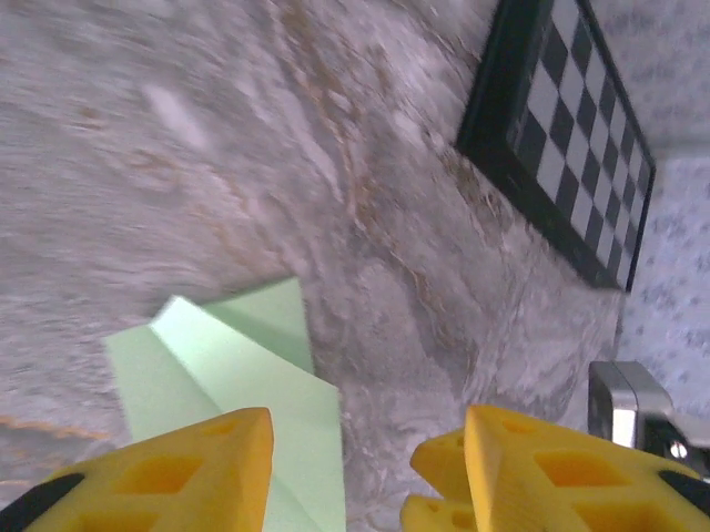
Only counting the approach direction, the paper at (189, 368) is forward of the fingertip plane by 8.8 cm.
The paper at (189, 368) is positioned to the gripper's left.
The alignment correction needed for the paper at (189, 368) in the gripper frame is 8.0 cm left and 5.5 cm down.
